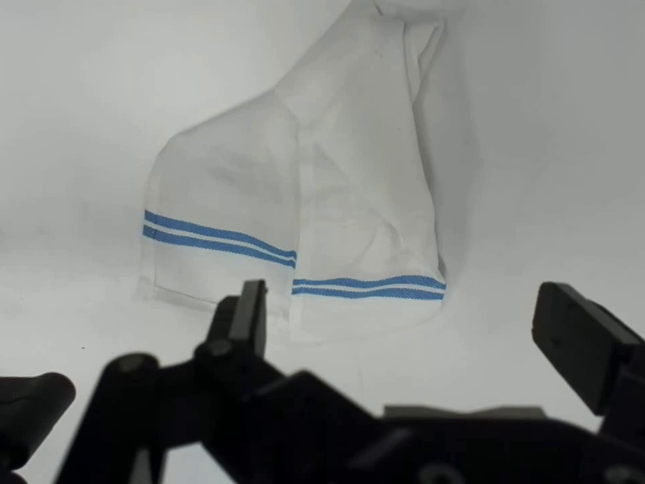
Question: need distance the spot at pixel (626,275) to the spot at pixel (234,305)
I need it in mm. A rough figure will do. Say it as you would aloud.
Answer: Four hundred seven millimetres.

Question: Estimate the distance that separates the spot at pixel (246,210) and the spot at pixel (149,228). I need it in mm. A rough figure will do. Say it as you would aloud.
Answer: Ninety millimetres.

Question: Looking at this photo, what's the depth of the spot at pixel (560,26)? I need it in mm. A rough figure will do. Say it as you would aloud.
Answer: Three hundred seventy-nine millimetres.

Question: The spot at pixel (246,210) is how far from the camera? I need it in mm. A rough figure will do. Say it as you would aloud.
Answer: Four hundred twenty-eight millimetres.

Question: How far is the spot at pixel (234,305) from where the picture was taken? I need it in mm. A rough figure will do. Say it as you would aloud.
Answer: One hundred forty-six millimetres.

